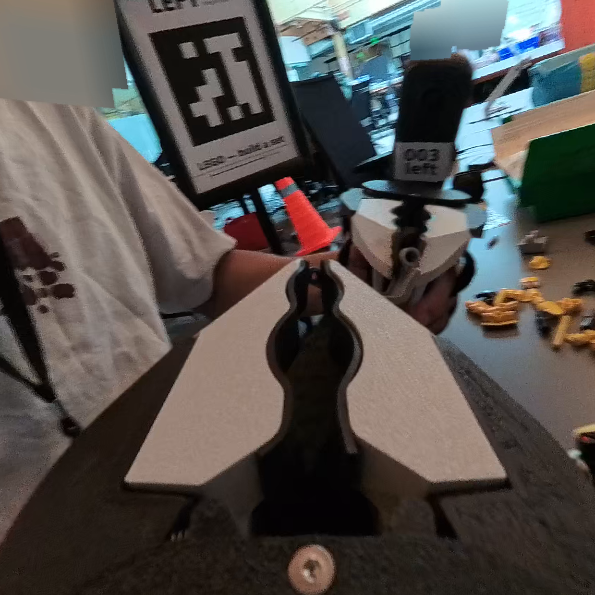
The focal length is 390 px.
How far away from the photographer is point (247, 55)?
62.0 cm

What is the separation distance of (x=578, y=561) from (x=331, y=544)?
3.5 centimetres

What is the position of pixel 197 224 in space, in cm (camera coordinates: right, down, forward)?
(-12.3, -9.1, 50.0)

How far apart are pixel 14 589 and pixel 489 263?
44.8cm

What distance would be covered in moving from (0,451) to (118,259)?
17.0 centimetres

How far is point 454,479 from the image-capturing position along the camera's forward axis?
0.06m

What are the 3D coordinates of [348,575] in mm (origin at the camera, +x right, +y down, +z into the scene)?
(7, 35, 48)

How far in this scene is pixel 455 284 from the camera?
25.9 centimetres

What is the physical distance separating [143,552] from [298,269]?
0.278 feet

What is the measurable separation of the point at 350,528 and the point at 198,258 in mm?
369

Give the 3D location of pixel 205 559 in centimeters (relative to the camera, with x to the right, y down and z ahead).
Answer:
(-1.2, 3.4, 5.1)

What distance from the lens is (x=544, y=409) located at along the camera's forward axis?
0.766ft

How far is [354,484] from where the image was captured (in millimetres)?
217

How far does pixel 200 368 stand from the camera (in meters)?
0.09

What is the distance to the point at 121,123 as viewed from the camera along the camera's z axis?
13.096 ft

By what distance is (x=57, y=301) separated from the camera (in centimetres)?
30.5

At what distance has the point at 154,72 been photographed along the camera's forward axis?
1.852ft
